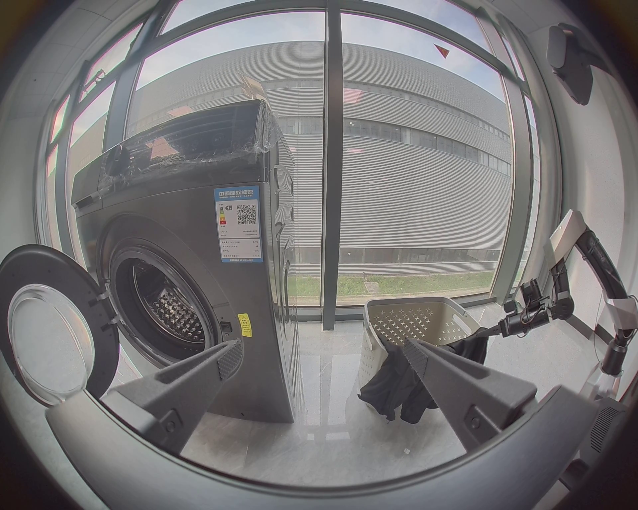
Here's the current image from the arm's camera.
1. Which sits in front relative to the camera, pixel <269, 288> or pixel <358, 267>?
Between pixel <269, 288> and pixel <358, 267>, the one more in the foreground is pixel <269, 288>.
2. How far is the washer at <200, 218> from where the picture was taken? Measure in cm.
In this image, the depth of the washer at <200, 218> is roughly 22.5 cm.
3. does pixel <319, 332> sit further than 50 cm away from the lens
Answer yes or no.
Yes.
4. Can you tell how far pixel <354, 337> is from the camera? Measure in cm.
From the viewpoint of this photo, pixel <354, 337> is 88.7 cm away.
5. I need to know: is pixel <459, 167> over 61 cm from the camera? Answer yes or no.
Yes.
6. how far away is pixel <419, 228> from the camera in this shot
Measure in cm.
Pixel <419, 228> sits 93.6 cm from the camera.
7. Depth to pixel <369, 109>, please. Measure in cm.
Looking through the camera, pixel <369, 109> is about 70.5 cm away.
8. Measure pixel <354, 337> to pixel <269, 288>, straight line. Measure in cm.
In the real scene, pixel <354, 337> and pixel <269, 288> are separated by 78.5 cm, point to point.
